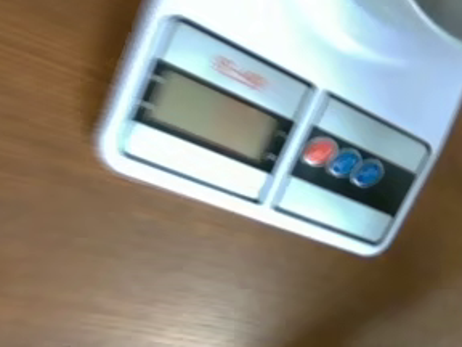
The display lies, in relation to the scale at (286, 98), on the left side of it in the image.
Carrying the red button to the display means a horizontal move to the left in the frame.
